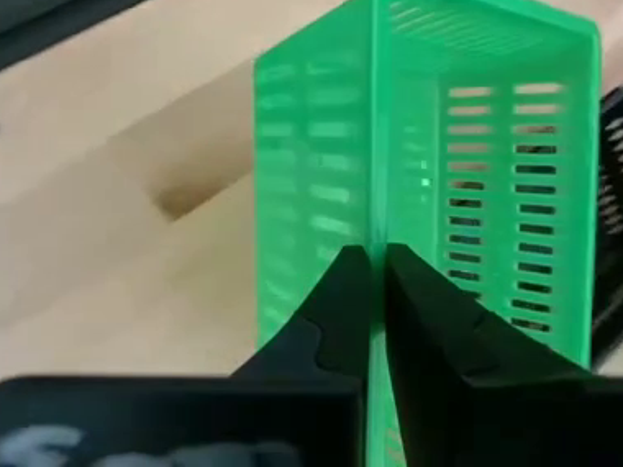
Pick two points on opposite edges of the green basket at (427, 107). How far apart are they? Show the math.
True size ≈ 10.6 cm
Edges: (256, 147), (596, 164)
Apparent size = √((596 - 256)² + (164 - 147)²) = 340 px
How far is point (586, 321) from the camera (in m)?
0.167
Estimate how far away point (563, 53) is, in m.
0.168
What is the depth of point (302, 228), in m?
0.139
